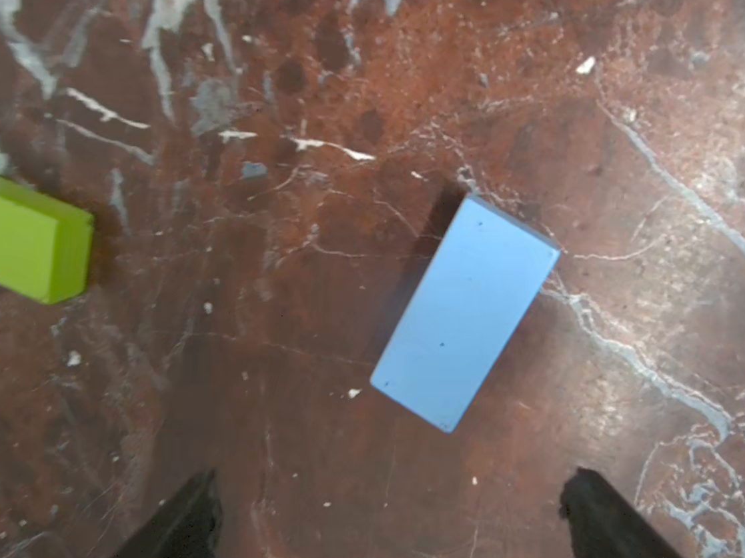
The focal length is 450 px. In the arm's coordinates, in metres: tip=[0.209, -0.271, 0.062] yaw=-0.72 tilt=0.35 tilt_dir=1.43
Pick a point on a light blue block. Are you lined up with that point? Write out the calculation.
Light blue block: pixel (467, 313)
Spot straight below the gripper: (420, 396)
Offset right in the picture ≈ 0.013 m
Offset up in the picture ≈ 0.025 m
Picture right, in the arm's axes = (cos(yaw), sin(yaw)) = (cos(-0.72), sin(-0.72)) = (0.752, -0.659)
Picture up, in the arm's axes = (-sin(yaw), cos(yaw)) = (0.659, 0.752)
Move = offset right × picture right + offset up × picture up = 0.013 × (0.752, -0.659) + 0.025 × (0.659, 0.752) = (0.026, 0.010) m
New position = tip + move = (0.209, -0.271) + (0.026, 0.010) = (0.235, -0.261) m
Distance to move = √(0.026² + 0.010²) = 0.028 m
Lined up (within 0.02 m)? 0.028 ≥ 0.02, so no
